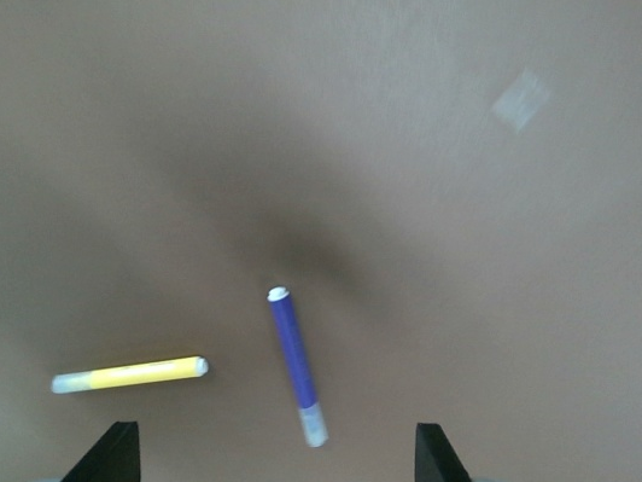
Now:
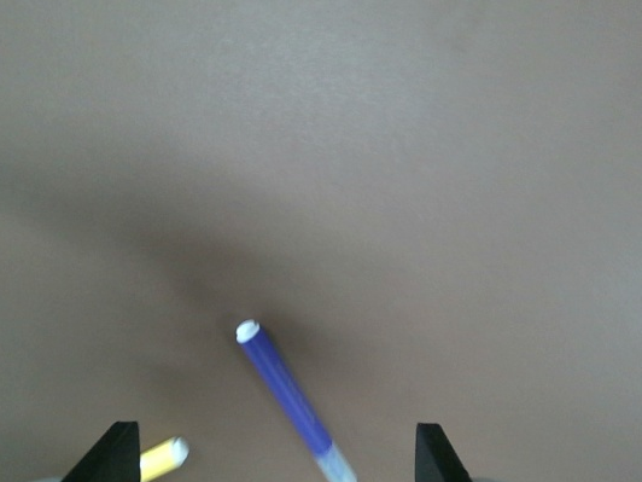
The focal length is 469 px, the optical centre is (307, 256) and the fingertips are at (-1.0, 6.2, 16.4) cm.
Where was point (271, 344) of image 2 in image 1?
[293, 310]
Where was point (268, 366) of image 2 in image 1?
[284, 325]
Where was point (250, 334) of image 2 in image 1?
[279, 296]
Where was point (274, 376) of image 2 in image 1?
[287, 334]
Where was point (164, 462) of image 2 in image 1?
[189, 371]
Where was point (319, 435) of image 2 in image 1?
[307, 391]
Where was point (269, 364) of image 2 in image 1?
[286, 324]
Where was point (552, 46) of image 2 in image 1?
[593, 143]
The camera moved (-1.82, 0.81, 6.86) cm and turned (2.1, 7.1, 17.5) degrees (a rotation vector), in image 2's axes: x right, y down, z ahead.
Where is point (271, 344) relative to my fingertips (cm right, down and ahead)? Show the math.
Same point in image 1: (293, 310)
Lens distortion: small, but the parallax is too slight for a reliable depth
Estimated depth ~ 27.9 cm
Right of the camera = (x - centre x) * depth / focal length = (271 - 307) * 27.9 / 469 = -2.1 cm
Down from the camera = (y - centre y) * depth / focal length = (344 - 256) * 27.9 / 469 = 5.2 cm
Offset = (right, down, depth) - fingertips = (-2.1, 5.2, 27.9) - (-1.0, 6.2, 16.4) = (-1.1, -1.0, 11.5) cm
Between the fingers? no
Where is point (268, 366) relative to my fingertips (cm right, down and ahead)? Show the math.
Same point in image 1: (284, 325)
Lens distortion: small, but the parallax is too slight for a reliable depth
Estimated depth ~ 27.4 cm
Right of the camera = (x - centre x) * depth / focal length = (268 - 307) * 27.4 / 469 = -2.3 cm
Down from the camera = (y - centre y) * depth / focal length = (366 - 256) * 27.4 / 469 = 6.4 cm
Offset = (right, down, depth) - fingertips = (-2.3, 6.4, 27.4) - (-1.0, 6.2, 16.4) = (-1.3, 0.2, 11.0) cm
Between the fingers? no
